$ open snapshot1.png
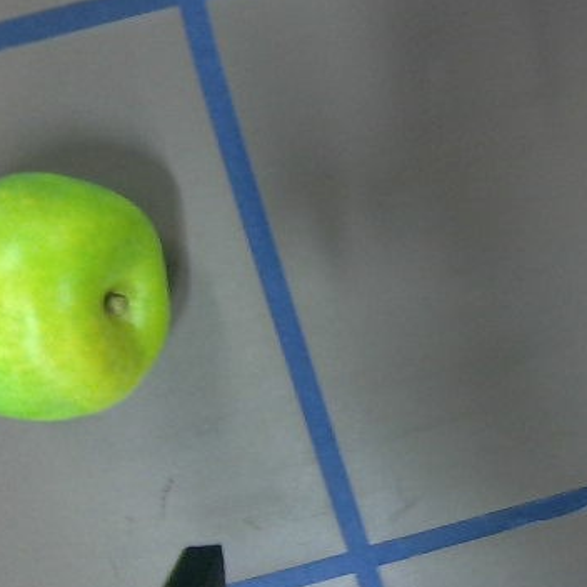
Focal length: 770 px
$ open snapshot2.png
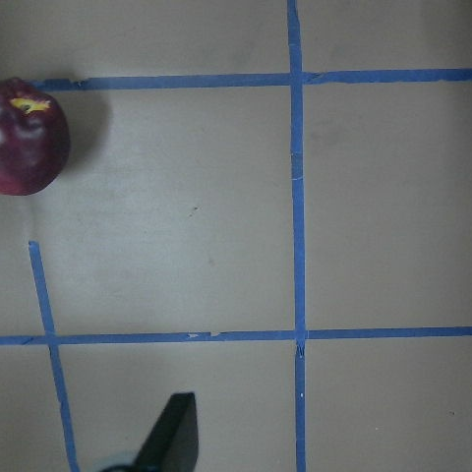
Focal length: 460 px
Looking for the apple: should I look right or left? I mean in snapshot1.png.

left

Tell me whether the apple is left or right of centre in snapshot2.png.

left

